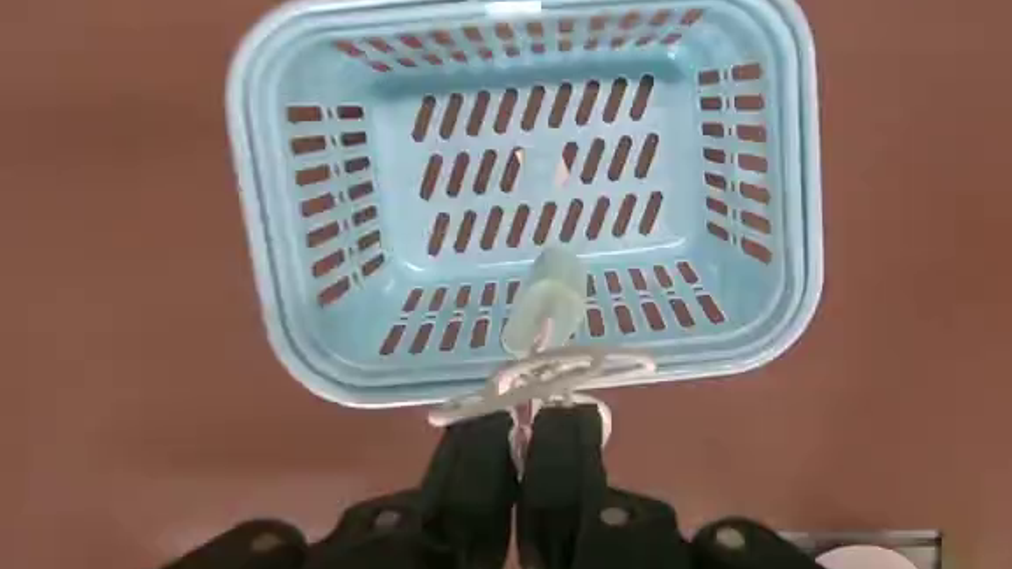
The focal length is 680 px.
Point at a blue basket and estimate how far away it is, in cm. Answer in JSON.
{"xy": [431, 132], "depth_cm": 54.7}
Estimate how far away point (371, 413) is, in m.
0.588
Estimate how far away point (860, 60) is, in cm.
54.7
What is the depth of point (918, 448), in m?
0.608
